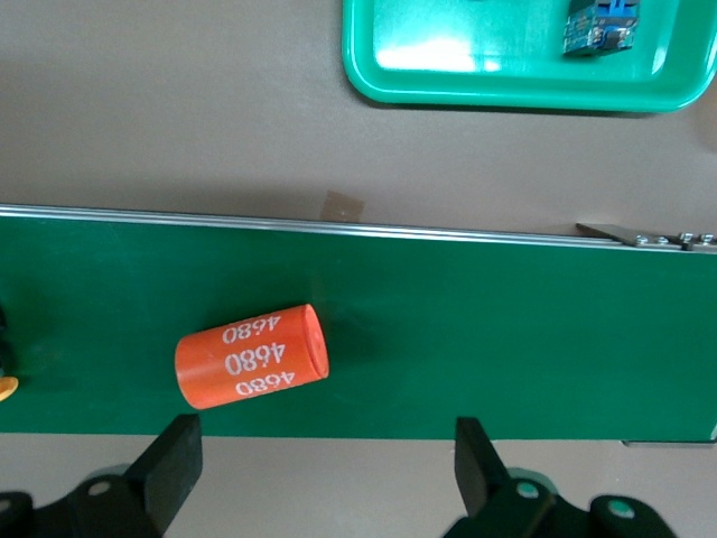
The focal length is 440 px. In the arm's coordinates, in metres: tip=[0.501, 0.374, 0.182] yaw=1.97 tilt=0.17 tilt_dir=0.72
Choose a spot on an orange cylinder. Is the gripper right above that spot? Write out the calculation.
Orange cylinder: pixel (267, 353)
Spot straight below the gripper: (332, 312)
Gap right in the picture ≈ -0.037 m
Gap up in the picture ≈ -0.010 m
Picture right, in the arm's axes = (cos(yaw), sin(yaw)) = (cos(1.97), sin(1.97)) = (-0.389, 0.921)
Picture up, in the arm's axes = (-sin(yaw), cos(yaw)) = (-0.921, -0.389)
Move = gap right × picture right + gap up × picture up = -0.037 × (-0.389, 0.921) + (-0.010) × (-0.921, -0.389) = (0.024, -0.030) m
Goal = tip + move = (0.501, 0.374) + (0.024, -0.030) = (0.525, 0.344) m
Distance to move = √(0.024² + (-0.030)²) = 0.038 m
Lined up (within 0.02 m)? 0.038 ≥ 0.02, so no
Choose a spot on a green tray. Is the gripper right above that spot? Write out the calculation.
Green tray: pixel (491, 53)
Spot straight below the gripper: (332, 312)
Gap right in the picture ≈ 0.115 m
Gap up in the picture ≈ 0.164 m
Picture right, in the arm's axes = (cos(yaw), sin(yaw)) = (cos(1.97), sin(1.97)) = (-0.389, 0.921)
Picture up, in the arm's axes = (-sin(yaw), cos(yaw)) = (-0.921, -0.389)
Move = gap right × picture right + gap up × picture up = 0.115 × (-0.389, 0.921) + 0.164 × (-0.921, -0.389) = (-0.196, 0.042) m
Goal = tip + move = (0.501, 0.374) + (-0.196, 0.042) = (0.305, 0.416) m
Distance to move = √((-0.196)² + 0.042²) = 0.200 m
Lined up (within 0.02 m)? 0.200 ≥ 0.02, so no
